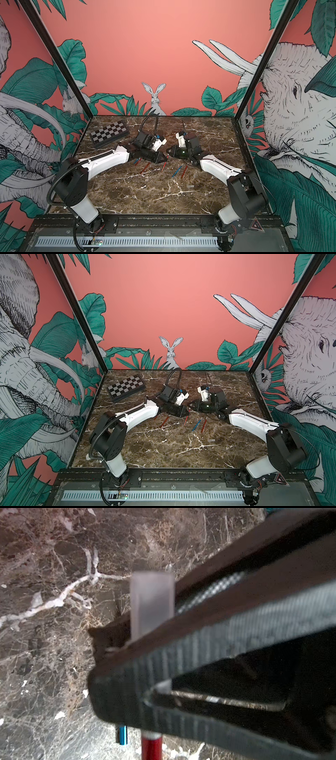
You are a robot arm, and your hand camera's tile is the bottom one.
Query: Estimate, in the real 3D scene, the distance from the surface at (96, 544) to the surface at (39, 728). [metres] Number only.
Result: 0.165
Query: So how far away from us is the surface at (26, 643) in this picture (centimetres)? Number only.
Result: 17.7
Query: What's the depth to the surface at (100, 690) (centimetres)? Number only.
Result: 5.7
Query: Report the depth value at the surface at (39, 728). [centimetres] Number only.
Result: 17.3
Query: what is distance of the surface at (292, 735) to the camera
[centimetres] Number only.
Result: 6.7
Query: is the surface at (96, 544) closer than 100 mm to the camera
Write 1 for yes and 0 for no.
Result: 0
